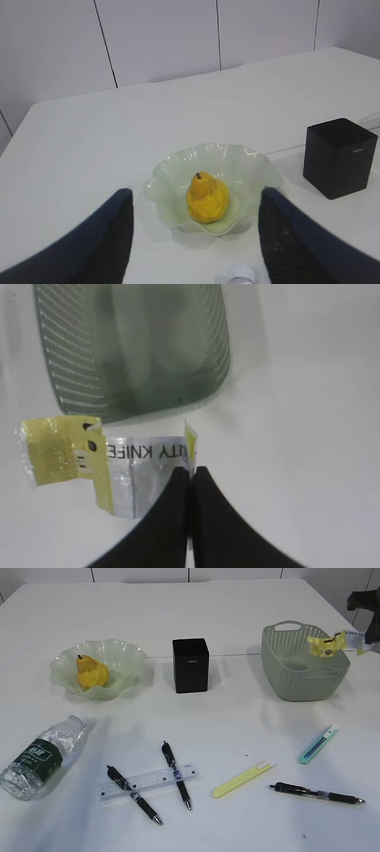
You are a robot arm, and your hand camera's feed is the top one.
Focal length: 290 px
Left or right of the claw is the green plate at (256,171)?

Right.

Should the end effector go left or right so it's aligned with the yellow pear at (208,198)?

Right.

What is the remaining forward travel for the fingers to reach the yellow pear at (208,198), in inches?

Around 10.6 inches.

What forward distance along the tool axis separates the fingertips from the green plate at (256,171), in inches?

Around 13.9 inches.

